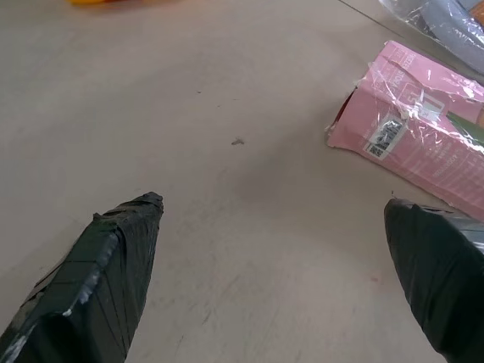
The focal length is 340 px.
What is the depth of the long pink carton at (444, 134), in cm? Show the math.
Real size: about 6.8 cm
Edges: (418, 187), (472, 82)
Size in pixels = sqrt((472 - 418)^2 + (187 - 82)^2) = 118 px
Distance from the camera = focal length * real size / size in pixels = 340 * 6.8 / 118 = 19.6 cm
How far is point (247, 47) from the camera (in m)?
0.24
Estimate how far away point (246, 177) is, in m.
0.18
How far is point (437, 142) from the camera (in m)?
0.18
